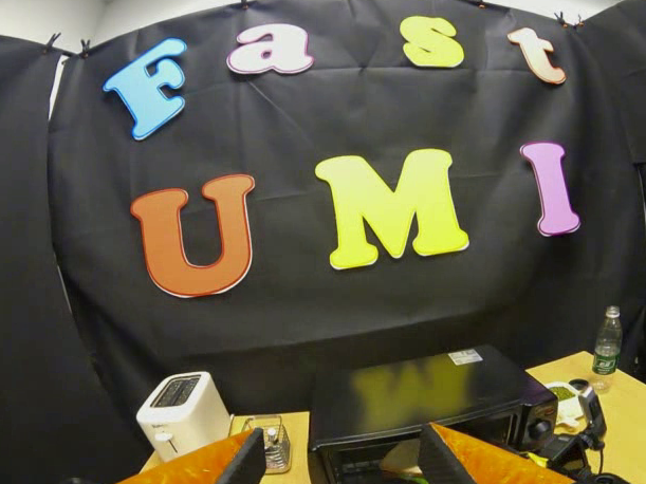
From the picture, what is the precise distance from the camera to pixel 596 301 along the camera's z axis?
2.393 feet

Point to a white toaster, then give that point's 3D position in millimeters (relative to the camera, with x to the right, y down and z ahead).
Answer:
(183,413), at (-232, 302, 442)

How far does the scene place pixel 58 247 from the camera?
67.3 cm

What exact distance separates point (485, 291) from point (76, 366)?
1.005 meters

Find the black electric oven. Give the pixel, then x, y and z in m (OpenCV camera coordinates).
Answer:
[414,406], at (0.114, 0.231, 0.363)

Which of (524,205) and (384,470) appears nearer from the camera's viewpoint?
(384,470)

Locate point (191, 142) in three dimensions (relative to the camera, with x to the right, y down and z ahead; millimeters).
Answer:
(-312, -278, 734)

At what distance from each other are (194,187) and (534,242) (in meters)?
0.826

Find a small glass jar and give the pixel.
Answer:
(275,444)

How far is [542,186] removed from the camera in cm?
72.2

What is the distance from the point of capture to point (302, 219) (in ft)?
2.389

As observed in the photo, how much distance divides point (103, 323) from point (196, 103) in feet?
2.159

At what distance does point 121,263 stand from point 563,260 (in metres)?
1.108

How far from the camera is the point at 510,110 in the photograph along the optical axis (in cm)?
72.1

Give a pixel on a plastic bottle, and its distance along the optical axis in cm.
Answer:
[606, 345], 45.1 cm

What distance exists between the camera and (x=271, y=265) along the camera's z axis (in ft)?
2.357

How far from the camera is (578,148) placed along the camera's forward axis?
0.721m

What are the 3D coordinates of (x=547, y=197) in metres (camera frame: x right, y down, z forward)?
(0.566, -0.153, 0.722)

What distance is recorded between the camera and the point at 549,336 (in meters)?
0.731
